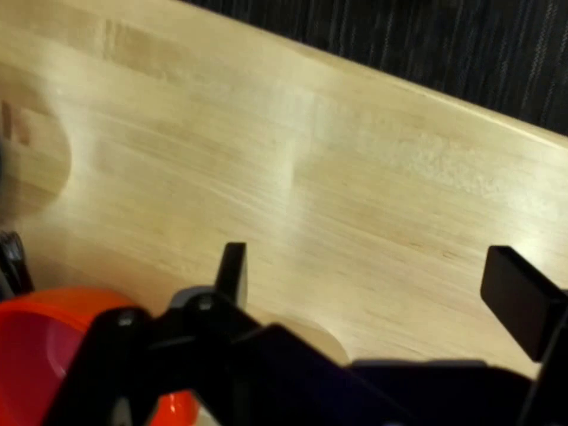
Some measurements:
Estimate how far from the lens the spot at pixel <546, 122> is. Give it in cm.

about 117.6 centimetres

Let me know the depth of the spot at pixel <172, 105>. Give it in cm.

about 30.4 centimetres

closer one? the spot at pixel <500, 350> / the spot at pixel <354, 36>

the spot at pixel <500, 350>

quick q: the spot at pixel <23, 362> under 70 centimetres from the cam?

yep

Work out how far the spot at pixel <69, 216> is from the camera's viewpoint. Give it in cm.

about 33.2 centimetres

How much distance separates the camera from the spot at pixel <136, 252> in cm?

about 32.9 centimetres

